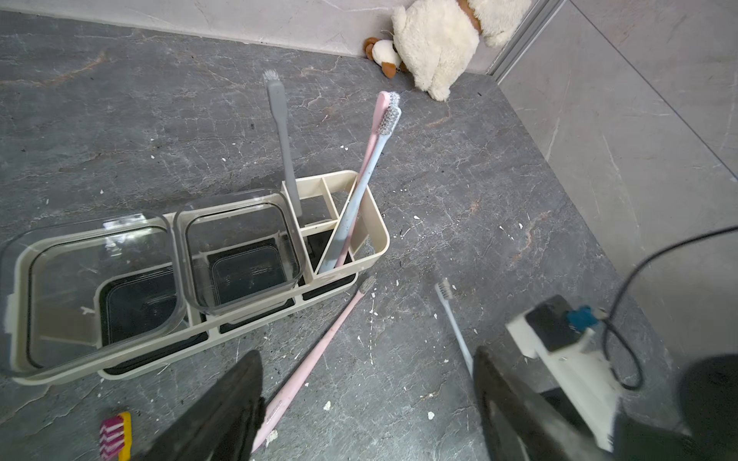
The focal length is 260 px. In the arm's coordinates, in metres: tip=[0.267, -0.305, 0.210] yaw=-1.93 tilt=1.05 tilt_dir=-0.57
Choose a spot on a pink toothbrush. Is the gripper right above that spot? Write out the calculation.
Pink toothbrush: at (280, 402)
Spot straight below the gripper: (300, 380)
Offset right in the picture ≈ -0.016 m
Offset up in the picture ≈ -0.016 m
Picture right, in the arm's axes = (cos(yaw), sin(yaw)) = (cos(-1.93), sin(-1.93)) = (-0.352, -0.936)
Picture up, in the arm's axes = (-sin(yaw), cos(yaw)) = (0.936, -0.352)
Move = offset right × picture right + offset up × picture up = -0.016 × (-0.352, -0.936) + (-0.016) × (0.936, -0.352) = (-0.009, 0.021) m
New position = tip + move = (0.267, -0.305) + (-0.009, 0.021) = (0.258, -0.284) m
Length of the move = √((-0.009)² + 0.021²) = 0.023 m
Lined up (within 0.02 m)? 0.023 ≥ 0.02, so no
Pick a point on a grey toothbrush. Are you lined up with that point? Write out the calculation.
Grey toothbrush: at (442, 287)
Spot straight below the gripper: (300, 380)
Offset right in the picture ≈ 0.174 m
Offset up in the picture ≈ 0.103 m
Picture right, in the arm's axes = (cos(yaw), sin(yaw)) = (cos(-1.93), sin(-1.93)) = (-0.352, -0.936)
Picture up, in the arm's axes = (-sin(yaw), cos(yaw)) = (0.936, -0.352)
Move = offset right × picture right + offset up × picture up = 0.174 × (-0.352, -0.936) + 0.103 × (0.936, -0.352) = (0.035, -0.199) m
New position = tip + move = (0.267, -0.305) + (0.035, -0.199) = (0.302, -0.504) m
Length of the move = √(0.035² + (-0.199)²) = 0.202 m
Lined up (within 0.02 m)? 0.202 ≥ 0.02, so no
